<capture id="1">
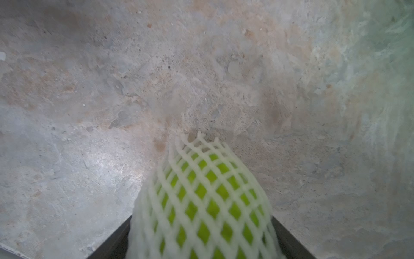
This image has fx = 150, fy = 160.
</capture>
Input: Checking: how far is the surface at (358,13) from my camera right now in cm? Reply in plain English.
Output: Its depth is about 15 centimetres.
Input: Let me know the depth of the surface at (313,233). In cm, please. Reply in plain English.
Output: I'd estimate 15 centimetres.
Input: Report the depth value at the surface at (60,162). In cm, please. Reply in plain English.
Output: The camera is 12 centimetres from the surface at (60,162).
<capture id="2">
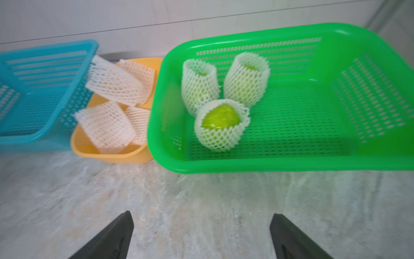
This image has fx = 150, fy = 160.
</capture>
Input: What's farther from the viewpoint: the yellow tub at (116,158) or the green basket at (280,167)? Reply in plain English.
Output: Looks like the yellow tub.
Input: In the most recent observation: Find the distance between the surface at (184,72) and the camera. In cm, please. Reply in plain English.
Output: Roughly 27 centimetres.
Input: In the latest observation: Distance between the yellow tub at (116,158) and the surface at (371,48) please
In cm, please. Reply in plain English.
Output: ~44 centimetres
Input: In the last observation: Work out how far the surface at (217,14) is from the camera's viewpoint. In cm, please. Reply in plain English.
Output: Estimated at 39 centimetres.
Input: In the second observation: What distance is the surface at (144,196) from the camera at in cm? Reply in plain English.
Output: Its depth is about 27 centimetres.
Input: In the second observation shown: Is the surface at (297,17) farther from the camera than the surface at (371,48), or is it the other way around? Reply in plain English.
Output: Farther: the surface at (297,17)
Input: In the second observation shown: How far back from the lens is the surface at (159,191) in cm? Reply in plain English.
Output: Around 27 centimetres.
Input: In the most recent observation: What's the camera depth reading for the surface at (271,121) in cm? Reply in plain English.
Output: Around 30 centimetres.
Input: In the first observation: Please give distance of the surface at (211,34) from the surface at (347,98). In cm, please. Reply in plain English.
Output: roughly 15 centimetres
